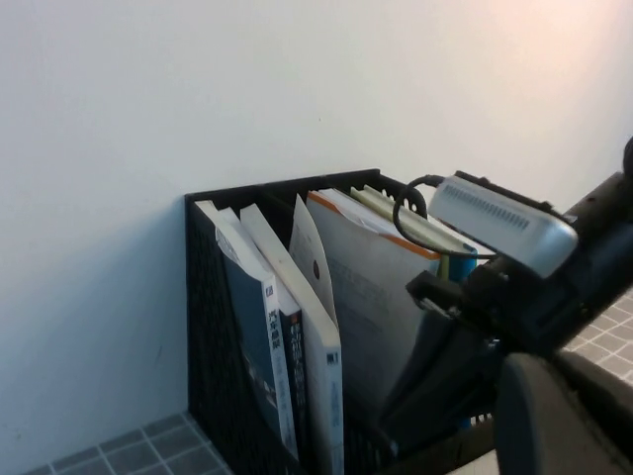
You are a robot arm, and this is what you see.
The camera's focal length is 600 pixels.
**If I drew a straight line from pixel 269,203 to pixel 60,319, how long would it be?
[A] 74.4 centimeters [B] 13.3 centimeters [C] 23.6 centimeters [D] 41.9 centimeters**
[C]

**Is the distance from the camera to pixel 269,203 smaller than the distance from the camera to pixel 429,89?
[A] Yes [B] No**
[A]

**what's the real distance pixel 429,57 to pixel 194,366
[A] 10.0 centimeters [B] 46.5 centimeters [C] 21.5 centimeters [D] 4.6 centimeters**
[B]

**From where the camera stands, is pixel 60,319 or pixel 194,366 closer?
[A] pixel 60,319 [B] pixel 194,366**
[A]

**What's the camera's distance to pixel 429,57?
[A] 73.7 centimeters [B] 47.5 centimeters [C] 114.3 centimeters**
[A]

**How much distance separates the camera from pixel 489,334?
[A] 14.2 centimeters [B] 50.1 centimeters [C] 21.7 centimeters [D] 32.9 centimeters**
[D]

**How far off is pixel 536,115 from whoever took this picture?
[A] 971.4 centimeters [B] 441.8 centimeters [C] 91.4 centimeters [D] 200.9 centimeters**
[C]

